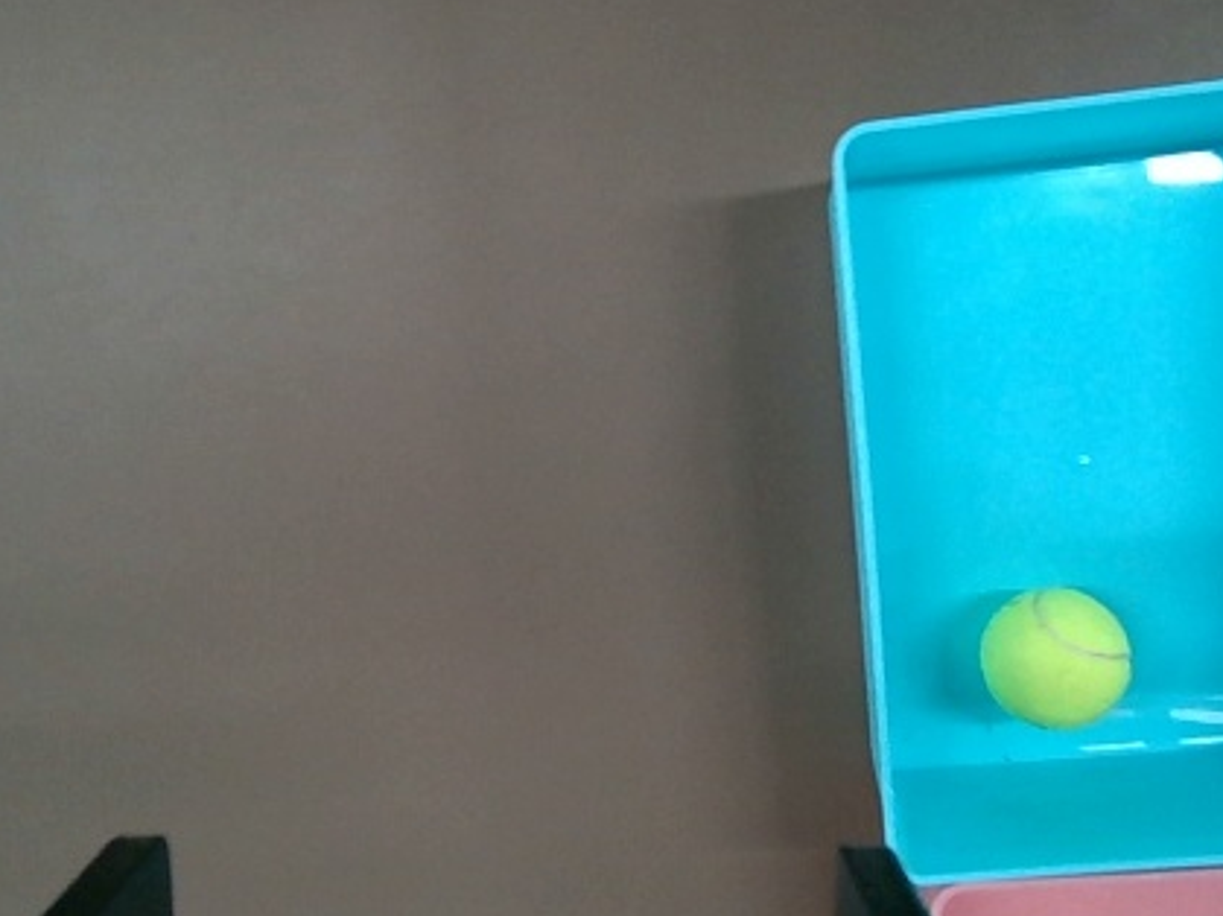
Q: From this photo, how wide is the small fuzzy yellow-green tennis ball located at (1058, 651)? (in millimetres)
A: 66 millimetres
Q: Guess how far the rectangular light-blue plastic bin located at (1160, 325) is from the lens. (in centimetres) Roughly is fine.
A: 54 centimetres
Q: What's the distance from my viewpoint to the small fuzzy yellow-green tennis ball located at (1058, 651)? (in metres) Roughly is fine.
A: 0.52 metres
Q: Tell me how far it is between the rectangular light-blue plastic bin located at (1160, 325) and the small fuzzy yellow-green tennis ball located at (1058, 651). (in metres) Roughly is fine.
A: 0.17 metres
